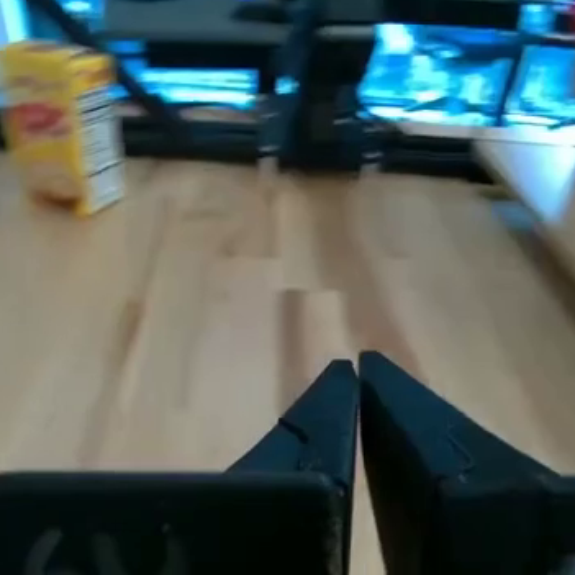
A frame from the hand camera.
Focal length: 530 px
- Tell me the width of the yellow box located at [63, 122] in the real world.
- 3.6 inches
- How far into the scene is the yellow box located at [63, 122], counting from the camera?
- 15.7 inches
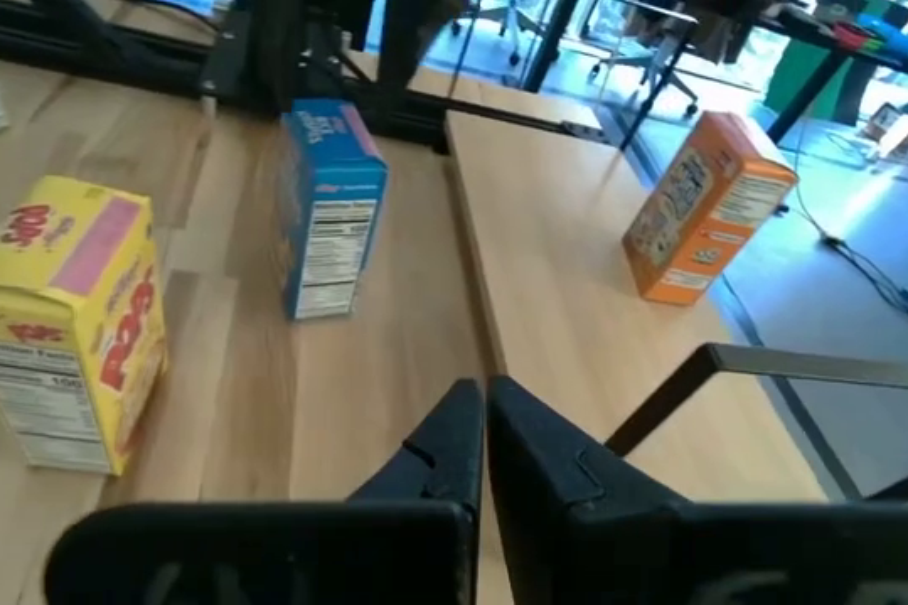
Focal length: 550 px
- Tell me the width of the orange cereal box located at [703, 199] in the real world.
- 3.0 inches
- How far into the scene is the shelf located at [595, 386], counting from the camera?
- 13.3 inches
